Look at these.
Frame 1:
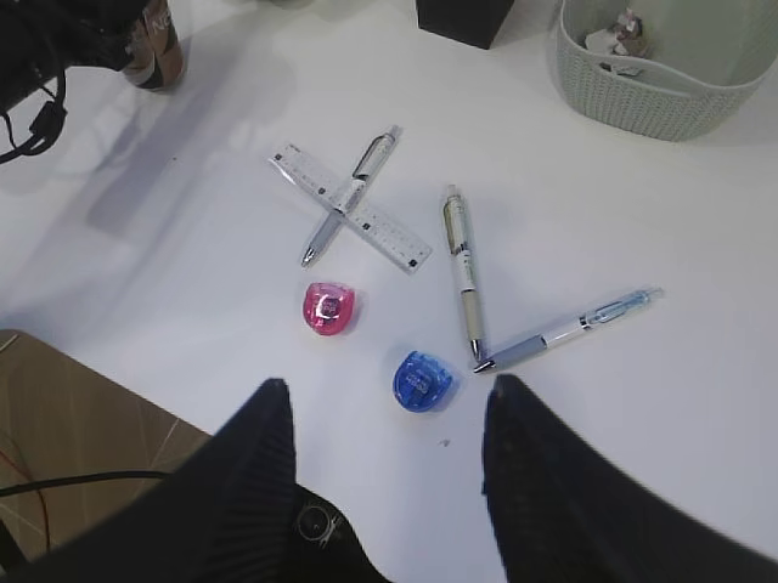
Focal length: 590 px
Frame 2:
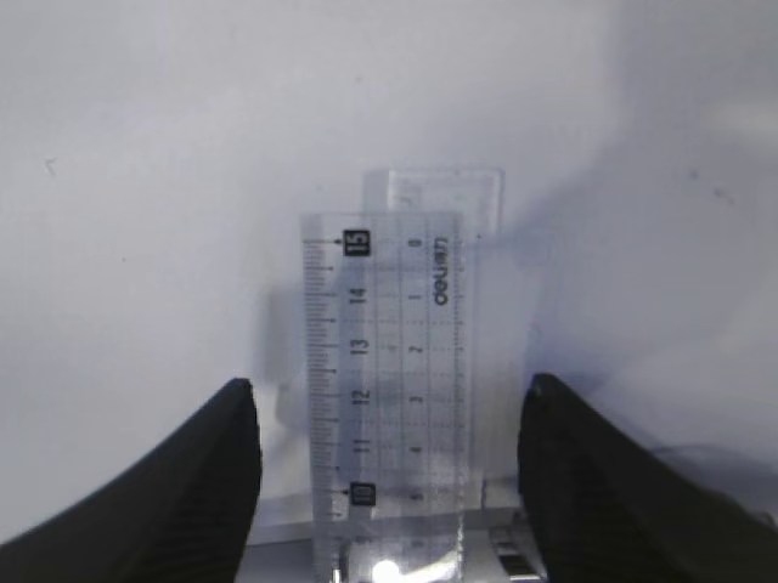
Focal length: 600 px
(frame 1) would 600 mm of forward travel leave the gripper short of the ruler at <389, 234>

Nope.

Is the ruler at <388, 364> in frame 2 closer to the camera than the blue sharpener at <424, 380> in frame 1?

Yep.

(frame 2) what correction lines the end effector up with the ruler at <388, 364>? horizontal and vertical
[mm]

0 right; 9 up

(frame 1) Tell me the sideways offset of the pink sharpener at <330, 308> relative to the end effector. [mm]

38 left

